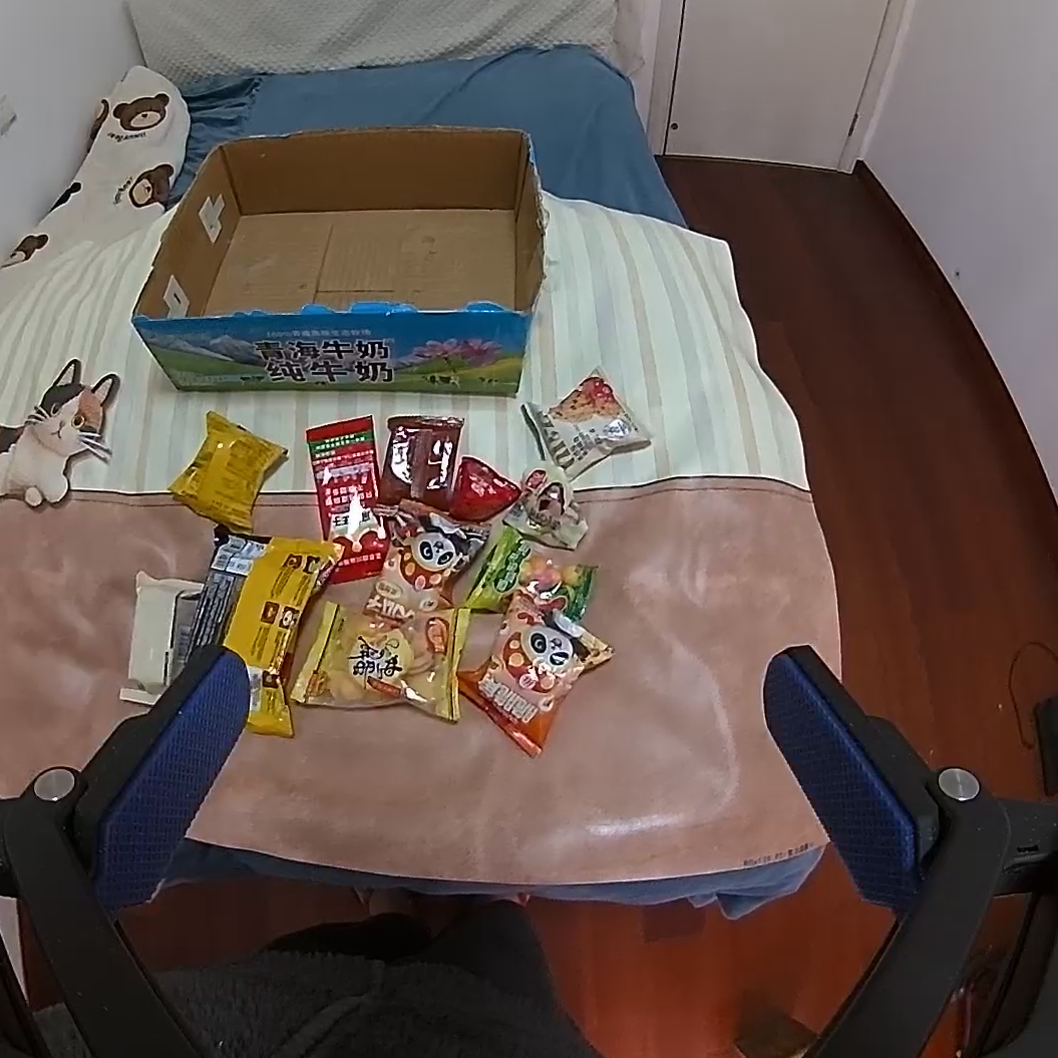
How far are the yellow bag at (228, 463) and the red sachet at (344, 479) from each other?
a: 2.5 cm
b: 10.9 cm
c: 5.2 cm
b

what is distance of the yellow-and-black pack to the camera
a: 23.0 cm
b: 46.2 cm
b

From the image, estimate how long the red sachet really is.
a: 26.4 cm
b: 14.5 cm
b

How wide is the red sachet, so I know how far to open the claw?
a: 5.7 cm
b: 3.6 cm
a

Report the point-to-point distance between the empty cardboard box at (350, 254) and the yellow-and-black pack at (271, 624).
a: 4.5 cm
b: 9.4 cm
c: 19.6 cm
d: 40.8 cm
d

